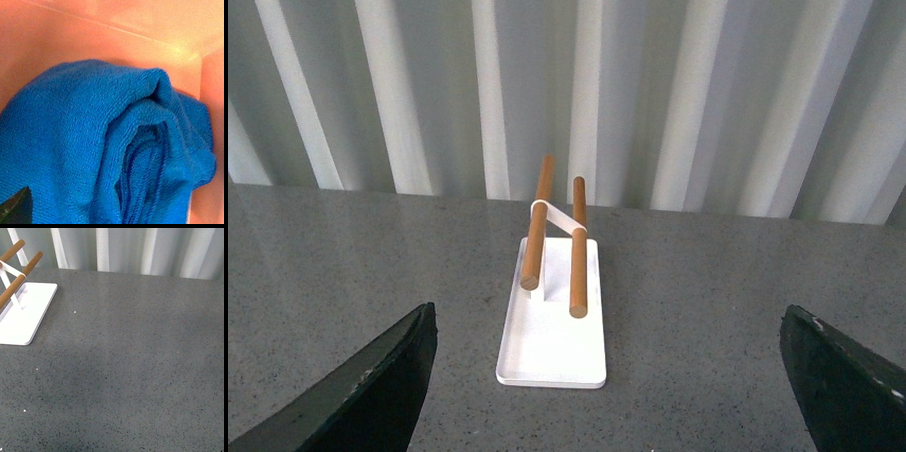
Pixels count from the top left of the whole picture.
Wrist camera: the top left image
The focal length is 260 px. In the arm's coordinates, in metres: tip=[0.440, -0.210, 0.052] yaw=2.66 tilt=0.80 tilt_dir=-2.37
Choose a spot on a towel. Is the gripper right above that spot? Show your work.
Towel: pixel (101, 173)
Spot straight below the gripper: (90, 195)
Error right in the picture ≈ 0.006 m
Error up in the picture ≈ 0.014 m
Picture right, in the arm's axes = (cos(yaw), sin(yaw)) = (cos(2.66), sin(2.66)) = (-0.886, 0.463)
Picture up, in the arm's axes = (-sin(yaw), cos(yaw)) = (-0.463, -0.886)
Move = error right · picture right + error up · picture up = 0.006 · (-0.886, 0.463) + 0.014 · (-0.463, -0.886) = (-0.012, -0.010) m
New position = tip + move = (0.440, -0.210) + (-0.012, -0.010) = (0.428, -0.220) m
Distance to move = √((-0.012)² + (-0.010)²) = 0.016 m
Lined up (within 0.02 m)? 0.016 < 0.02, so yes
